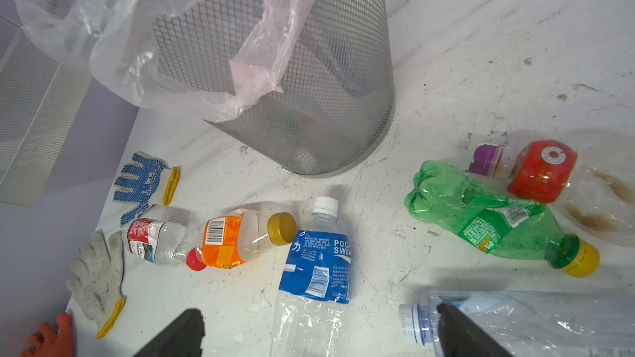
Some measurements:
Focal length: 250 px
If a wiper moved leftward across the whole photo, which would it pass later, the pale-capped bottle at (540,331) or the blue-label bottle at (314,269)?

the blue-label bottle

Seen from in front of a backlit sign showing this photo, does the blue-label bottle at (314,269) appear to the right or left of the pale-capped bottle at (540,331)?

left

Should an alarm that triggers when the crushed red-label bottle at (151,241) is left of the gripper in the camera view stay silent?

no

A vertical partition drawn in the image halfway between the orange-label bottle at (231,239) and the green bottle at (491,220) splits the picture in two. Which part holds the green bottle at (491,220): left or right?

right

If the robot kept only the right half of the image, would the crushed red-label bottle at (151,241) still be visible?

no

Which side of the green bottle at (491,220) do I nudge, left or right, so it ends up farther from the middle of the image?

left

